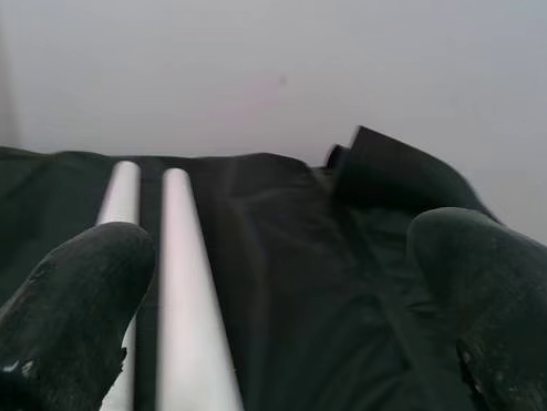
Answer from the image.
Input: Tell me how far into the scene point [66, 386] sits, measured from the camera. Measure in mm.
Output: 63 mm.
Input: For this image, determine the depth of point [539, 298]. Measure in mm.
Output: 68 mm.
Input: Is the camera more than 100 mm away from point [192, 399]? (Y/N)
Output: Y.
